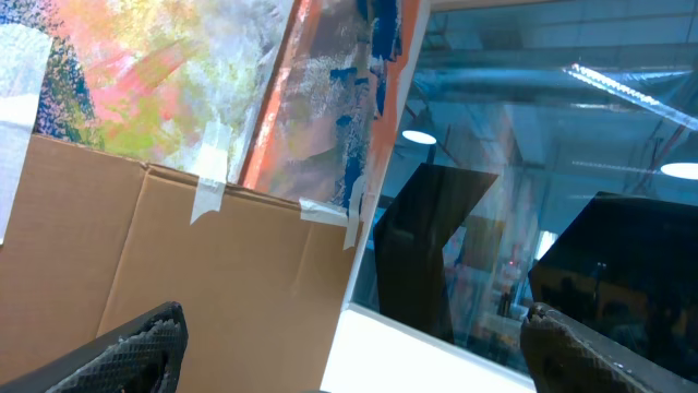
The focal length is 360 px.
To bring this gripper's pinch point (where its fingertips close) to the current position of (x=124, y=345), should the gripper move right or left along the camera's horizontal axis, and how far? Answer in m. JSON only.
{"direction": "left", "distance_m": 0.046}

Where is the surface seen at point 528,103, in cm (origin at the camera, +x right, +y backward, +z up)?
(42.7, -85.0, 22.7)

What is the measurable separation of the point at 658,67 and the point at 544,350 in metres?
0.937

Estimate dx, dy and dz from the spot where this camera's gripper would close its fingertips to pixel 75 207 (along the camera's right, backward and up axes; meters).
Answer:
(-0.331, -0.326, 0.021)

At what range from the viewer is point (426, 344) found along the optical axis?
857 mm

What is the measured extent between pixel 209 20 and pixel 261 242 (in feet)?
1.261

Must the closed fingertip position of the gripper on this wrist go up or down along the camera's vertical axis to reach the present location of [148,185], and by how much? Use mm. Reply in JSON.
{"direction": "up", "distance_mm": 51}

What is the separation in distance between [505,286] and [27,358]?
2.745 ft

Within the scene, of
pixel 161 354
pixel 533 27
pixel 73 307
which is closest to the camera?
pixel 161 354

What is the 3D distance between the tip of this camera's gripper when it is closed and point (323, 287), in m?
0.800

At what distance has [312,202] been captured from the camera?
786mm

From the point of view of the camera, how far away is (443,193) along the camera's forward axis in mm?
925

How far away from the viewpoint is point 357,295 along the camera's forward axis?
0.989m

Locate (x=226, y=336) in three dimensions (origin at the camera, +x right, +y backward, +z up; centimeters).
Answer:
(-23.1, -64.9, -25.7)

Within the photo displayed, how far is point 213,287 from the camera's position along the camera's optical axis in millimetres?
606

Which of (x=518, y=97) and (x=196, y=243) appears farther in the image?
(x=518, y=97)

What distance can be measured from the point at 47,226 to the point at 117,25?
0.835ft

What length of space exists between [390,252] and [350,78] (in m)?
0.467

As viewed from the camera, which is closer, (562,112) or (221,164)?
(221,164)

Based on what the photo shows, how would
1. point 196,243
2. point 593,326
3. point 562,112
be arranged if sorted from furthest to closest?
point 562,112 > point 593,326 > point 196,243

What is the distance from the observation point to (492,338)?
804mm

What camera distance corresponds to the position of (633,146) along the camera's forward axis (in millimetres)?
737

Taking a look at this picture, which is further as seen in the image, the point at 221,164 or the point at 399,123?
the point at 399,123

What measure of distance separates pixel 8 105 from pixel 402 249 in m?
0.805

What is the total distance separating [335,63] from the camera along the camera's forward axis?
770mm

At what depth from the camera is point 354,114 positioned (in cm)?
86.0

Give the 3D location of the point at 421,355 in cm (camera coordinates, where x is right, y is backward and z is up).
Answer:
(16.9, -85.6, -38.3)
